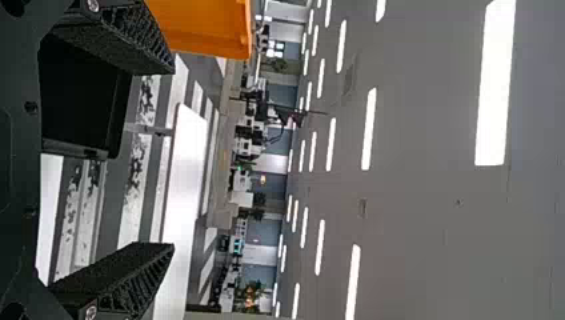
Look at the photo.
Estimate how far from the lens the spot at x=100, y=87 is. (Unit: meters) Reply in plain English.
0.42 m.

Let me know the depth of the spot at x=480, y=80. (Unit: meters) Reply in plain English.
That's 2.24 m.

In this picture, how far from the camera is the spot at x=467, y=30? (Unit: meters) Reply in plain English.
The camera is 2.47 m from the spot at x=467, y=30.

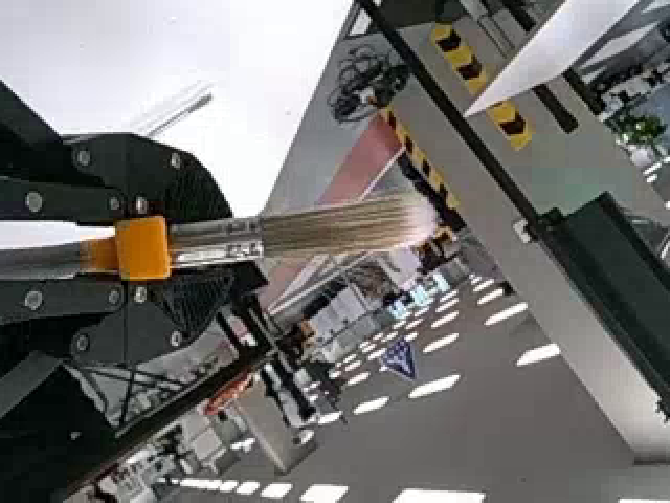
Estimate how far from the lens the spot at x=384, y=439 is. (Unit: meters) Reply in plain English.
6.07 m.

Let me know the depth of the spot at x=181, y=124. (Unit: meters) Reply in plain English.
That's 0.50 m.

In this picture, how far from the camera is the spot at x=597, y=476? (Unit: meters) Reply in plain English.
The camera is 2.75 m from the spot at x=597, y=476.

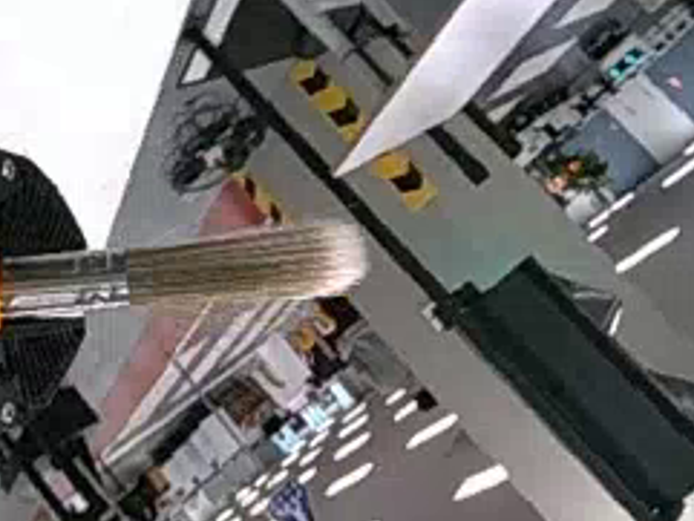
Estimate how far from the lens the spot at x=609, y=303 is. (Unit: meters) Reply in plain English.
1.89 m.

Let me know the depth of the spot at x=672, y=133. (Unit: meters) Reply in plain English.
That's 13.27 m.

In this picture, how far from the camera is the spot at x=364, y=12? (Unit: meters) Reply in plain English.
The camera is 2.68 m from the spot at x=364, y=12.

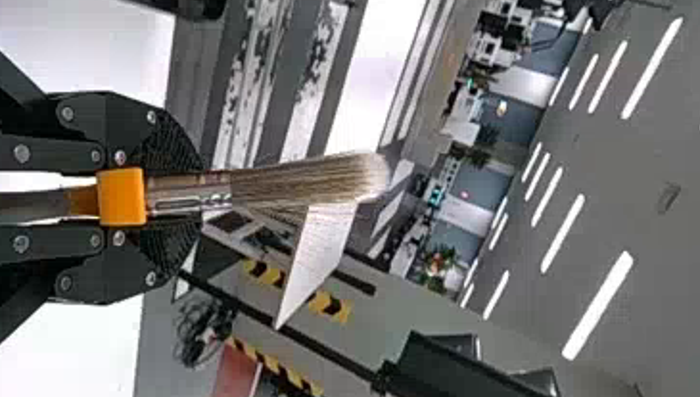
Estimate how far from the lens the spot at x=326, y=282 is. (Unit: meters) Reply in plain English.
2.90 m.

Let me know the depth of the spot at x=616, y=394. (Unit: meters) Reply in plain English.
That's 2.71 m.

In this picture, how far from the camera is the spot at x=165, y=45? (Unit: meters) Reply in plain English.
The camera is 0.49 m from the spot at x=165, y=45.

